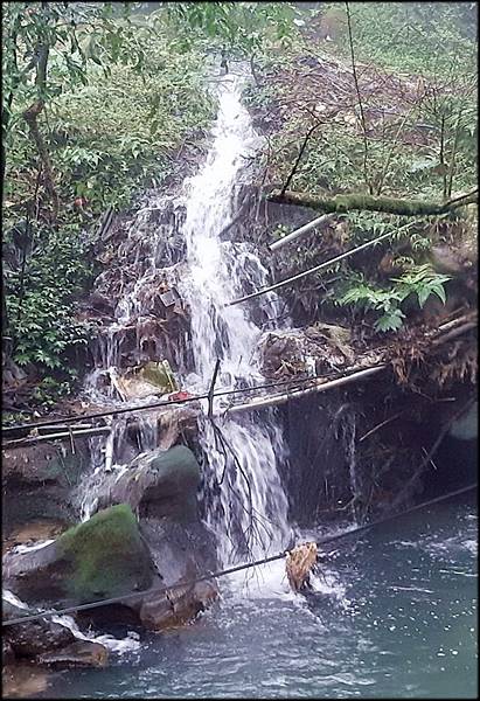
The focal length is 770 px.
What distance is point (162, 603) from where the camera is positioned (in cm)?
363

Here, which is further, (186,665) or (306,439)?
(306,439)

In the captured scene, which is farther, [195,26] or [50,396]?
[50,396]

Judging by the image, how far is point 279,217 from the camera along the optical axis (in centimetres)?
516

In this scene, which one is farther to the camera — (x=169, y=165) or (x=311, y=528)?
(x=169, y=165)

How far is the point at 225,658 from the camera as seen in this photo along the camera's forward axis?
113 inches

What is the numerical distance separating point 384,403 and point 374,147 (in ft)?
5.24

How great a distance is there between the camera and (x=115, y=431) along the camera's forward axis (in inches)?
175

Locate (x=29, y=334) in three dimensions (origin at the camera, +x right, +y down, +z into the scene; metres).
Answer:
(-1.36, -0.10, 5.01)

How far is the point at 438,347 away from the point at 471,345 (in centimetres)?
101

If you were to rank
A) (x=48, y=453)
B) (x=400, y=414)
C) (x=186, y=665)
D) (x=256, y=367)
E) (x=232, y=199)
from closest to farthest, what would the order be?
1. (x=186, y=665)
2. (x=400, y=414)
3. (x=48, y=453)
4. (x=256, y=367)
5. (x=232, y=199)

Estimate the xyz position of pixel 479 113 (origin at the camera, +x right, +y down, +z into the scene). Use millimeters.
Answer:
(380, -376, 1226)

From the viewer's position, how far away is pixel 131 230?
19.9 feet

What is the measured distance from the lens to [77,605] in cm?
350

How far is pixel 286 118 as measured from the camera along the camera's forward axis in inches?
266

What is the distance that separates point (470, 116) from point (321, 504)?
327 centimetres

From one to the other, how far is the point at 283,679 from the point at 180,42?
11.9 ft

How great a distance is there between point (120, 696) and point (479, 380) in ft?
6.64

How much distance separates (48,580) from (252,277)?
287 cm

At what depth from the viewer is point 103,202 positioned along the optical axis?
6004 mm

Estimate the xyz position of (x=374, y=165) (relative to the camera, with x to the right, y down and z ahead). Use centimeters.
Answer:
(66, -90, 377)

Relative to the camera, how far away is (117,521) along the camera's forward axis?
3.67 metres

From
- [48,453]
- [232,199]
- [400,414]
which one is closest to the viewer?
[400,414]
